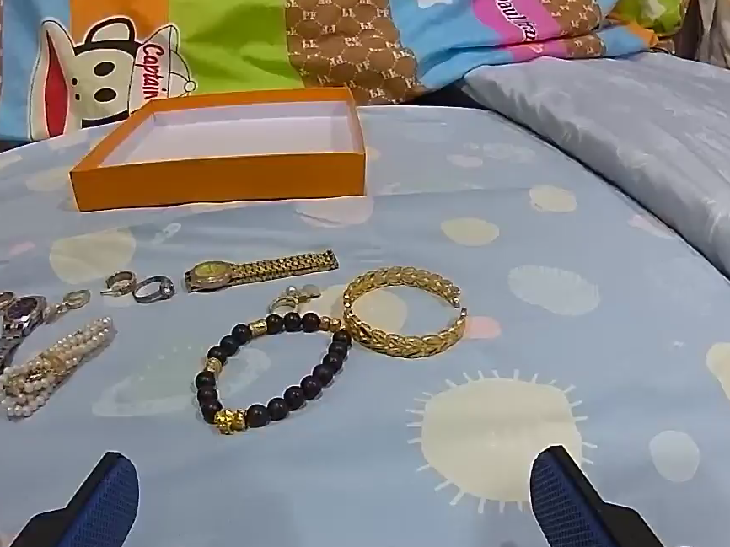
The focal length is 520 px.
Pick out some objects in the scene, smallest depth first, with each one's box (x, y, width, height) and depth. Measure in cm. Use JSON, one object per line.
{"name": "black bead bracelet", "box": [195, 310, 157, 124], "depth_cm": 18.3}
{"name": "gold bangle", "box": [342, 266, 125, 92], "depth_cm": 21.8}
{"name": "gold wristwatch", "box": [184, 249, 155, 43], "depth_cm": 25.9}
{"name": "orange box", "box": [70, 88, 295, 124], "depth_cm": 43.4}

